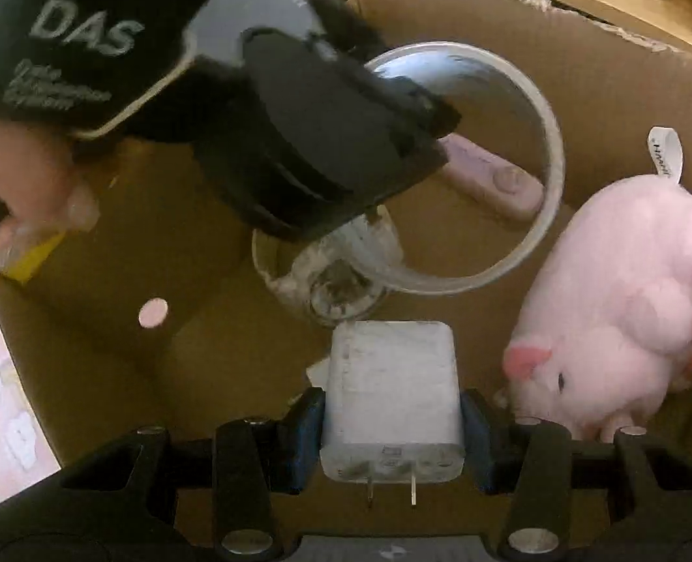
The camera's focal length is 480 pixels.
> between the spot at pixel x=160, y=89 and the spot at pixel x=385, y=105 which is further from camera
The spot at pixel x=385, y=105
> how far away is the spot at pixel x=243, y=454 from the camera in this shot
3.2 inches
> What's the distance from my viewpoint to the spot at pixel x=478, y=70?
5.6 inches
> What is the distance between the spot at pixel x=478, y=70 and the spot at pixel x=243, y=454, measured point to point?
5.1 inches
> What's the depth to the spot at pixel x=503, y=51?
7.0 inches
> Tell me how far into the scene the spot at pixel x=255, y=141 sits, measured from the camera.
3.3 inches
